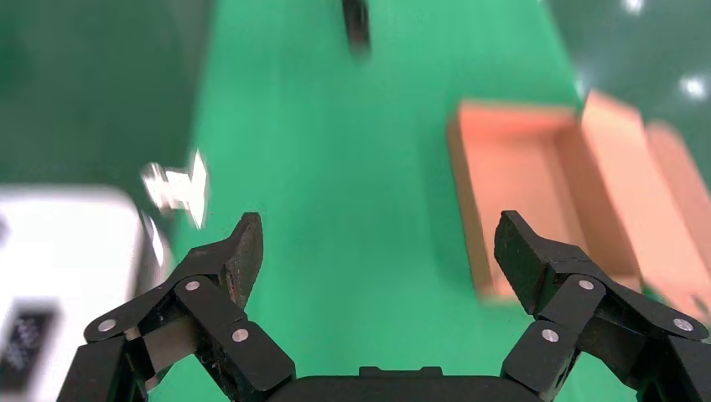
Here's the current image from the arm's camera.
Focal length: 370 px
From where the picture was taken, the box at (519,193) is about 0.48 m away.
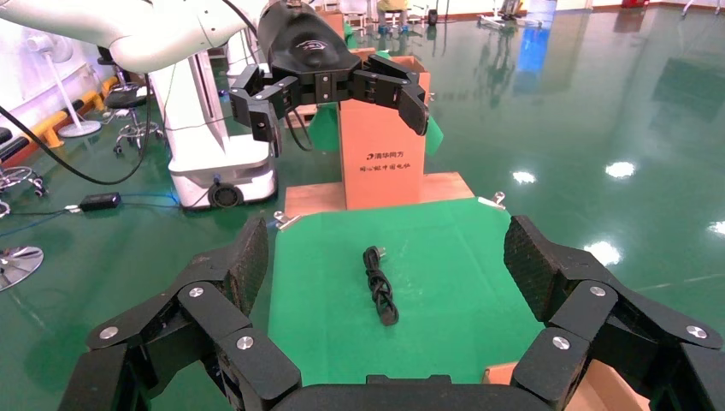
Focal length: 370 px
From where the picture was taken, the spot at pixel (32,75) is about 2.89 m away.
